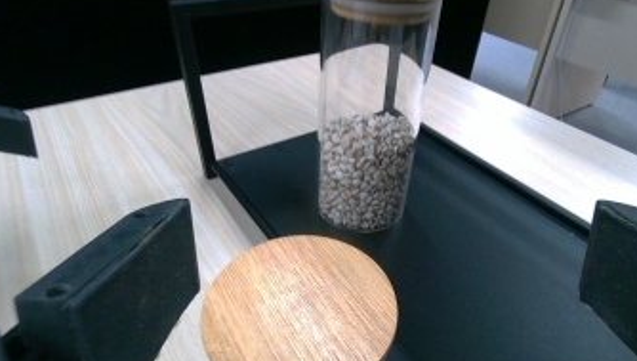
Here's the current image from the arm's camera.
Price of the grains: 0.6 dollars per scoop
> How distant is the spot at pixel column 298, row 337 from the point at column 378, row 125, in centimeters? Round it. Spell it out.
seventeen centimetres
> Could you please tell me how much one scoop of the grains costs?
One scoop of the grains costs 0.6 dollars.
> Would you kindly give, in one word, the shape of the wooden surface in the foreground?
Round
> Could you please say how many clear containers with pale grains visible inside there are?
Just one
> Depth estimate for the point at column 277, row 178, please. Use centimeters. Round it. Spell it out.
forty-one centimetres
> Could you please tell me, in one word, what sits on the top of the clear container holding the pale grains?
Lid
